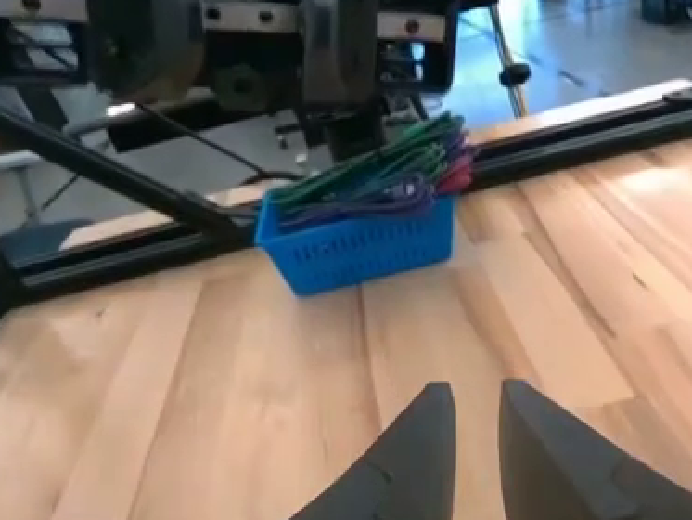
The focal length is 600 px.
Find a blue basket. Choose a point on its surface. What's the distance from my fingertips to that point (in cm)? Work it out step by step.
Where the fingertips would meet: at (479, 406), depth ≈ 10.9 cm
Blue basket: at (333, 255), depth ≈ 44.6 cm
Ahead = object depth - fingertip depth = 44.6 - 10.9 = 33.7 cm
Right of the fingertips ≈ -7.5 cm
Down from the fingertips ≈ -5.5 cm
Total distance = √(ahead² + right² + down²) = √(33.7² + (-7.5)² + (-5.5)²) = 35.0 cm
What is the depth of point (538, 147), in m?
0.62
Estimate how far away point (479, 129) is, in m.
0.71
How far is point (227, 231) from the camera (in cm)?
56.1
